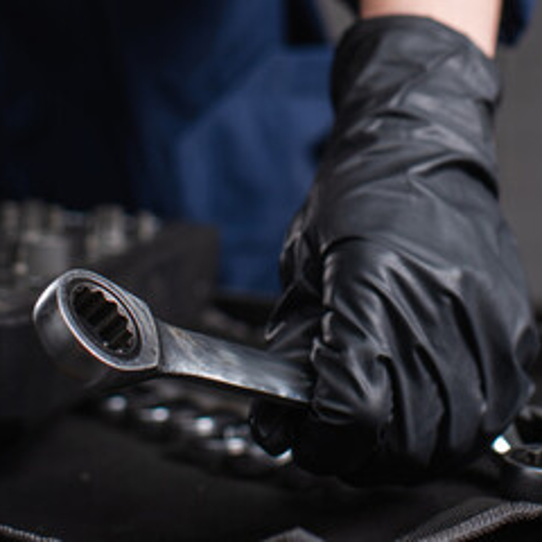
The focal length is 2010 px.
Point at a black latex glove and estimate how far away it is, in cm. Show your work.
Location: (400, 267)
Opposite edges: (387, 479), (418, 19)
Size in the image = √((418 − 387)² + (479 − 19)²) = 461 px
True size ≈ 17.1 cm
Depth = focal length × true size / size in the image = 2010 × 17.1 / 461 = 74.6 cm
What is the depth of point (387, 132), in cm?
80.0
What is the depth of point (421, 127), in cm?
80.3
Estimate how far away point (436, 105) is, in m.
0.81
